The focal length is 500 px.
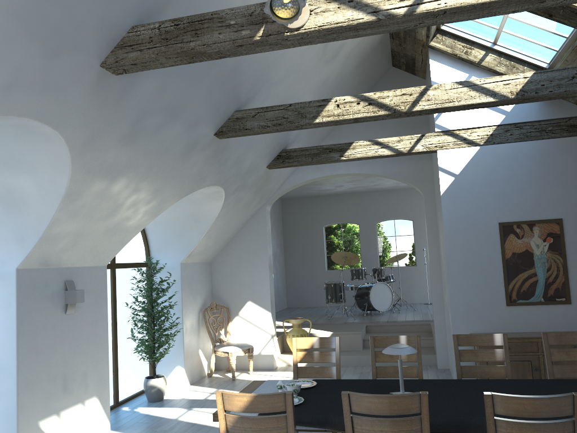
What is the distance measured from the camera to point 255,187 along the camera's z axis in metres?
7.43

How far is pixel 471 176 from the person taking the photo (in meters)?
6.45

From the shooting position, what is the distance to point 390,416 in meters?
3.13

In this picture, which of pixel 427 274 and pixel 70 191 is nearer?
pixel 70 191

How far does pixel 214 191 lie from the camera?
6.62m

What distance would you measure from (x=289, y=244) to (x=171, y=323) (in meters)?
6.86

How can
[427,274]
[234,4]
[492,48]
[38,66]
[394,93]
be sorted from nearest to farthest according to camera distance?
[38,66]
[234,4]
[394,93]
[492,48]
[427,274]

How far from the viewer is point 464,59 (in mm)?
6517

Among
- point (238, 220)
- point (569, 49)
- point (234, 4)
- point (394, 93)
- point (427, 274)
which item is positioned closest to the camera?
point (234, 4)

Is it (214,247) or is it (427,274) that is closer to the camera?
(214,247)

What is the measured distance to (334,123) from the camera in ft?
16.5

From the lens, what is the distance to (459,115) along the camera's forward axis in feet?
21.5

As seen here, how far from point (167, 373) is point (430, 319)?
16.0 ft

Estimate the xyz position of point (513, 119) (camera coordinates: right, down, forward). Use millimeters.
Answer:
(2877, -1242, 6386)

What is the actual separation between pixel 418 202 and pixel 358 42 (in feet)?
23.7

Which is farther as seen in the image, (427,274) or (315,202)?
(315,202)

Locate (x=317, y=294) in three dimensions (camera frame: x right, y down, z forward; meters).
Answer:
(0.77, 2.06, 13.28)

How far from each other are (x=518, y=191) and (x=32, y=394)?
580cm

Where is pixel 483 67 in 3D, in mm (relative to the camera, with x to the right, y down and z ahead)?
(2522, -1931, 6474)

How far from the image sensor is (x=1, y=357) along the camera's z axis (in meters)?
4.29

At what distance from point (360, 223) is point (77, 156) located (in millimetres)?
9995

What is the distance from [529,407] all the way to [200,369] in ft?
19.9

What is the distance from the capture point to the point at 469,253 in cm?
639
